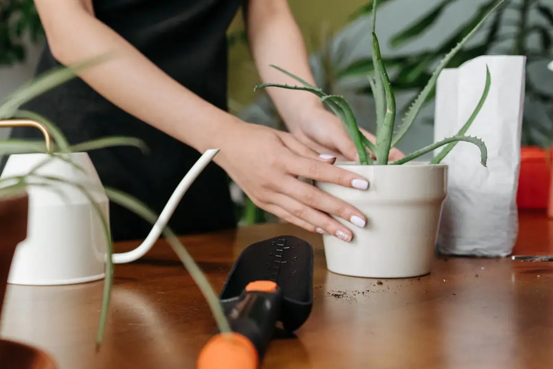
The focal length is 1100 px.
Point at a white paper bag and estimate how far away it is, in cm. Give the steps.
Location: (468, 178)
Endpoints: (476, 255), (484, 56)
Size in pixels = √((484 - 476)² + (255 - 56)²) = 199 px
True size ≈ 22.5 cm
Distance from the camera = focal length · true size / size in pixels = 1100 · 22.5 / 199 = 124.4 cm
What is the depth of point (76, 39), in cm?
150.1
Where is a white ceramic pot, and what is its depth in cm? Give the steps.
Location: (389, 220)
Endpoints: (352, 276), (428, 164)
Size in pixels = √((428 - 352)² + (276 - 164)²) = 135 px
True size ≈ 13.5 cm
Distance from the camera = focal length · true size / size in pixels = 1100 · 13.5 / 135 = 110.0 cm
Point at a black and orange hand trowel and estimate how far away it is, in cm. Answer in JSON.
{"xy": [257, 312], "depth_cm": 78.4}
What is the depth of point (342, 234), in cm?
111.4
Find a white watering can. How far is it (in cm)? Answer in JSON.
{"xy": [69, 214], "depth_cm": 104.5}
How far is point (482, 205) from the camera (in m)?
1.24
